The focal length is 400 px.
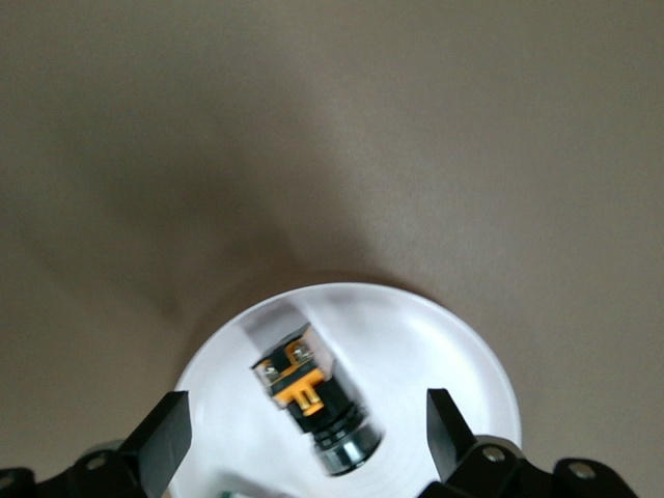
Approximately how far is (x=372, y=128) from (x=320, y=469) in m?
0.19

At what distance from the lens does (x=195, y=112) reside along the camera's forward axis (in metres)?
0.20

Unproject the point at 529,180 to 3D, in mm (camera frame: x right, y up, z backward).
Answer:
(101, 37, -207)

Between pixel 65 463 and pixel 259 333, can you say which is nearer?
pixel 259 333

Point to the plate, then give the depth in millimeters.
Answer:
(446, 342), 213 millimeters

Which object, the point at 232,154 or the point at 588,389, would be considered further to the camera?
the point at 588,389

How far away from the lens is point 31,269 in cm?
20.9

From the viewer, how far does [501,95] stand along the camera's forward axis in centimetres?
20.0

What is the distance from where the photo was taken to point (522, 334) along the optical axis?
0.725ft

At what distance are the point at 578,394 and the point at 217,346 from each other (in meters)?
0.20

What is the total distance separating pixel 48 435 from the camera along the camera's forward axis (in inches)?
8.82

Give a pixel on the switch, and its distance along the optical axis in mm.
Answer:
[311, 399], 183 mm

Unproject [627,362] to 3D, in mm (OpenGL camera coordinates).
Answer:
(165, -63, -225)

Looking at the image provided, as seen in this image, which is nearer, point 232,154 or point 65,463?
point 232,154

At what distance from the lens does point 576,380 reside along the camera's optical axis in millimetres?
226

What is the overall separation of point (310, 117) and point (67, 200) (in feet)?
0.43

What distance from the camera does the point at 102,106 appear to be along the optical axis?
19.7 cm

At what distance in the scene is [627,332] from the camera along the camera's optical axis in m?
0.22
